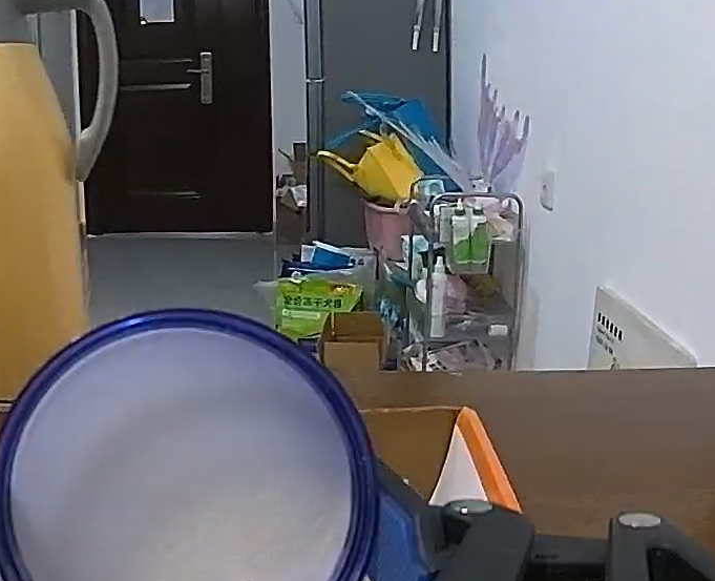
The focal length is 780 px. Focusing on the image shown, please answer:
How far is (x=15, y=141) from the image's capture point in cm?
43.6

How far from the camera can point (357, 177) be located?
2750 mm

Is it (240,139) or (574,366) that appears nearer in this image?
(574,366)

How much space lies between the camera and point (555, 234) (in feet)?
5.92

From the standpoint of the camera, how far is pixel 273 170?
4.64 metres

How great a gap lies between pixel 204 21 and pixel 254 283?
1726 millimetres

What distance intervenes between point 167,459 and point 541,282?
6.111 feet

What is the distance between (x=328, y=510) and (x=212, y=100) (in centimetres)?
463.7

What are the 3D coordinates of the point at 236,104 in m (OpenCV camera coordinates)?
(-0.699, -1.109, 4.540)

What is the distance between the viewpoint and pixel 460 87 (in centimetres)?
279.0

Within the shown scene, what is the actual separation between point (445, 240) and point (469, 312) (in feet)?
0.79

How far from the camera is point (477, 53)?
2.51 metres

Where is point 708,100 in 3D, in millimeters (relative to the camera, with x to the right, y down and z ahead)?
(543, -277, 1077)

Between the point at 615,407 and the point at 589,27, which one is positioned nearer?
the point at 615,407

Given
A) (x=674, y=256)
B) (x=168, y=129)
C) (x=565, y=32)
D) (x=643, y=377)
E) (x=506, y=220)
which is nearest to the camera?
(x=643, y=377)

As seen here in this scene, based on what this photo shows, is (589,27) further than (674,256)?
Yes

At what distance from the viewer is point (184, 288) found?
376.5cm

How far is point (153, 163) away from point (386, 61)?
2147mm

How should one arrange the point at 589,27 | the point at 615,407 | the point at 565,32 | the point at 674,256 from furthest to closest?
the point at 565,32 → the point at 589,27 → the point at 674,256 → the point at 615,407

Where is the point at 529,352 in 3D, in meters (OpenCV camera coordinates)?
(0.452, 0.158, 2.002)

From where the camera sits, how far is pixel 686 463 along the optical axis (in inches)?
18.16

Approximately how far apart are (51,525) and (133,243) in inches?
184.18

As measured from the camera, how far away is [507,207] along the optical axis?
203.6 cm
